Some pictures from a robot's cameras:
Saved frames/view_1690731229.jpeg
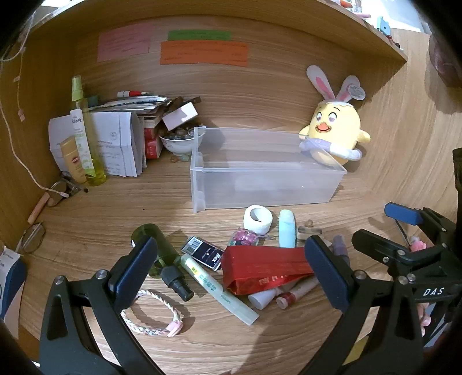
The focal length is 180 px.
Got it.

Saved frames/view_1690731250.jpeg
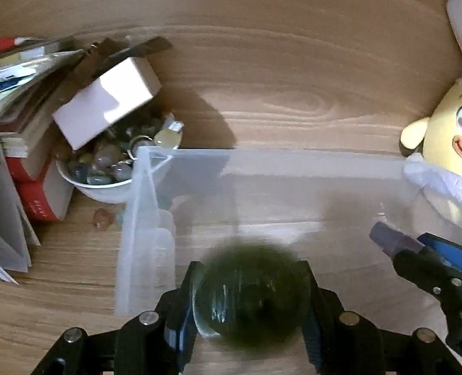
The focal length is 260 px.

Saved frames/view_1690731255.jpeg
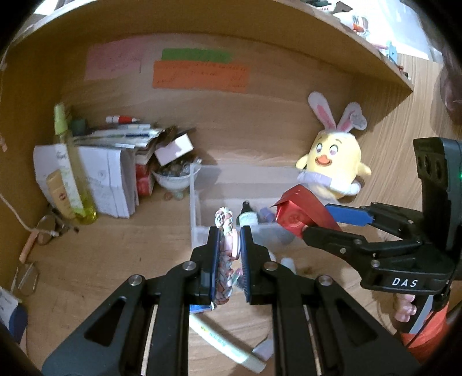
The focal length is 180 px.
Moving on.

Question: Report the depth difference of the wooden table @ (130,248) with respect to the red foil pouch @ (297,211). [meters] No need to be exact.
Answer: That's about 0.09 m.

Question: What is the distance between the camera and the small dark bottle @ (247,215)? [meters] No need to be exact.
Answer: The small dark bottle @ (247,215) sits about 0.27 m away.

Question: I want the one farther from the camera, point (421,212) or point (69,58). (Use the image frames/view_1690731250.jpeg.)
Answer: I think point (421,212).

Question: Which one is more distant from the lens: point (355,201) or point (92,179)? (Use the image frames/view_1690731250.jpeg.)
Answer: Point (355,201) is deeper.

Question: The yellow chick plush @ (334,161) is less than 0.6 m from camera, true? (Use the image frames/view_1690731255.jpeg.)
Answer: yes

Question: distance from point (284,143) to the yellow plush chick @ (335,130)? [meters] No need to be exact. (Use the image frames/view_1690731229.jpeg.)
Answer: About 0.13 m.

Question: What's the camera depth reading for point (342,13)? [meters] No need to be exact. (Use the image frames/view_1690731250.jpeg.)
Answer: 0.19 m.

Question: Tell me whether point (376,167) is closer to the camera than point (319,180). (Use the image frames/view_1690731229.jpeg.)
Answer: no

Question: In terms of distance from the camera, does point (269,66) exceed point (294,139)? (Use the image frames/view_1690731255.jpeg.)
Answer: no

